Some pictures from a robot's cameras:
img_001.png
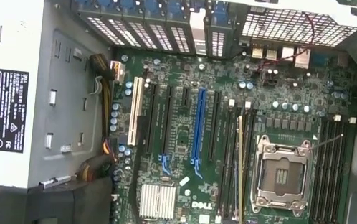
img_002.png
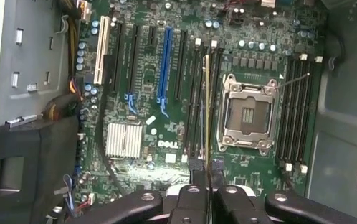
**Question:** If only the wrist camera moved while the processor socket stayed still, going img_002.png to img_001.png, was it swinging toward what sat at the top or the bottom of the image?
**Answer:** the top

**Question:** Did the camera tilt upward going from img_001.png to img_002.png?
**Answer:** no

